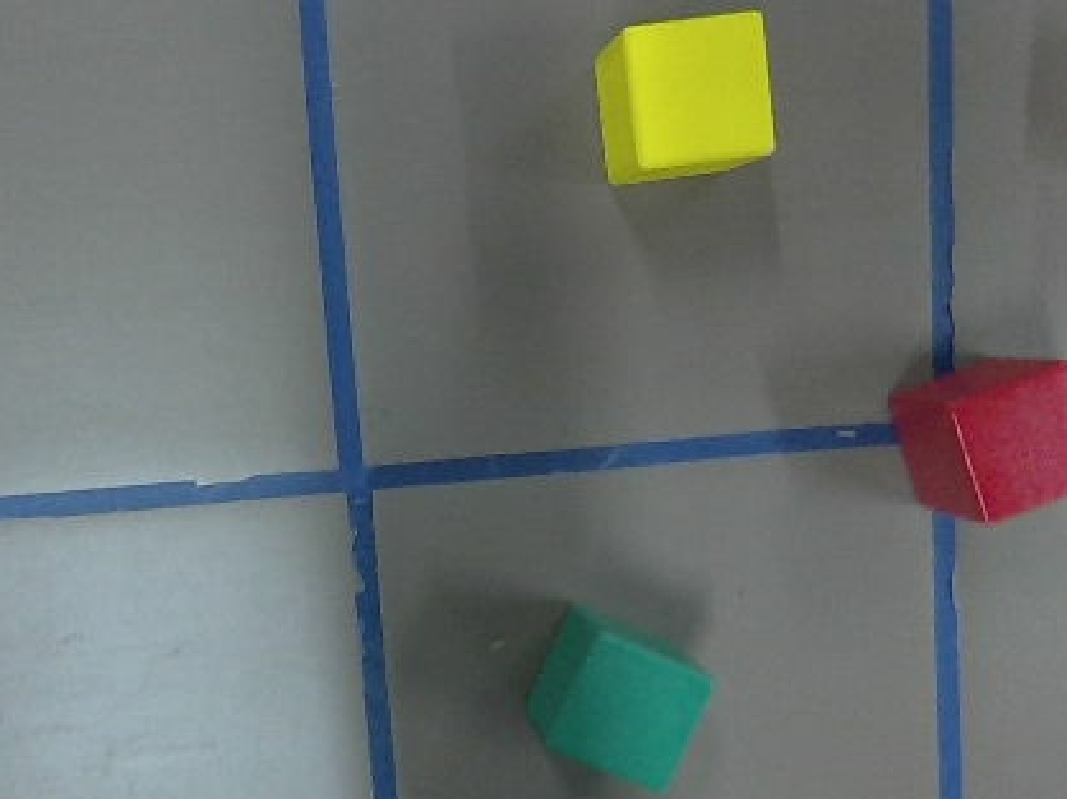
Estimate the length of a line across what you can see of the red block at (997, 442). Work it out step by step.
Real span ≈ 6.1 cm
Opposite edges: (972, 365), (1020, 511)
Span in pixels = √((1020 − 972)² + (511 − 365)²) = 154 px
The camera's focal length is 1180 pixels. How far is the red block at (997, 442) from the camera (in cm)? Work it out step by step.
Distance = focal length × real span ÷ span in pixels = 1180 × 6.1 ÷ 154 = 46.7 cm
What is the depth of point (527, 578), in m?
0.480
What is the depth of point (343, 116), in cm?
45.4
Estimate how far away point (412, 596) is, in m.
0.478
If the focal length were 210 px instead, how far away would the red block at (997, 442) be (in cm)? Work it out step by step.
Distance = focal length × real span ÷ span in pixels = 210 × 6.1 ÷ 154 = 8.3 cm
